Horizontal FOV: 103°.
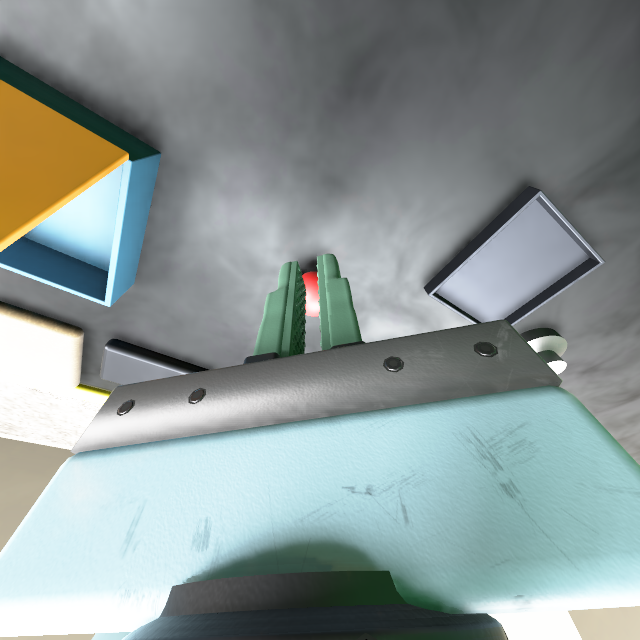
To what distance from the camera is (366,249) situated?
199mm

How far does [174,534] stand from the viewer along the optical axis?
0.139 feet

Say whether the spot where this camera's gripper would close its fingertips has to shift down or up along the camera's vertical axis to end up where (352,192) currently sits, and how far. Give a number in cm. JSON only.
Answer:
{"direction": "up", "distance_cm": 5.9}

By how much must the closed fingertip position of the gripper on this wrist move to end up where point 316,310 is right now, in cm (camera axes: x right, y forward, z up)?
(0.2, 4.2, -2.1)

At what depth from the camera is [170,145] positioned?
0.504 feet

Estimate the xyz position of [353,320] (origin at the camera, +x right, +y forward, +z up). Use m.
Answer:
(0.012, 0.094, 0.000)

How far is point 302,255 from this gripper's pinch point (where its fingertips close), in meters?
0.057

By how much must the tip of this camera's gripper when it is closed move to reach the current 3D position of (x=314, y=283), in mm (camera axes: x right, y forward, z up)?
(1, 37, -1)

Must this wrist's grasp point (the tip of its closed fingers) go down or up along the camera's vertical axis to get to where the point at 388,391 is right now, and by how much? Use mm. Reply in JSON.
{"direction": "down", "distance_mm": 43}

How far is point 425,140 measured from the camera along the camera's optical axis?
15.5 cm

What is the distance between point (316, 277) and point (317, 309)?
24 mm

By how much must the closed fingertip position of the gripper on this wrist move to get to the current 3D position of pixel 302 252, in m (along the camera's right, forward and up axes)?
(-0.009, 0.050, 0.025)

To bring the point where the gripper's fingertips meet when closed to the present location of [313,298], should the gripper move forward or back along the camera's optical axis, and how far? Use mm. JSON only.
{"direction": "forward", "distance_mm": 37}

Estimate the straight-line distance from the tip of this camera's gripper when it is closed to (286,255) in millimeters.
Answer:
60

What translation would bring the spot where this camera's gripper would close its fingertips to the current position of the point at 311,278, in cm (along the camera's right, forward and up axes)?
(-0.1, 3.9, 0.3)

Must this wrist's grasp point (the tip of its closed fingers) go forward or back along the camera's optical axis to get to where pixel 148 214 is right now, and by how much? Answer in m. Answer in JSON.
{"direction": "forward", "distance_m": 0.027}

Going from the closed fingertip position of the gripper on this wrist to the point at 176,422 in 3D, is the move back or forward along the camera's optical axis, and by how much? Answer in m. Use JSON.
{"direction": "back", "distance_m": 0.089}

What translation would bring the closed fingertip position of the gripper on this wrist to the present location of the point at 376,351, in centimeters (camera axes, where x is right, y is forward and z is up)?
(1.9, -8.6, -3.6)
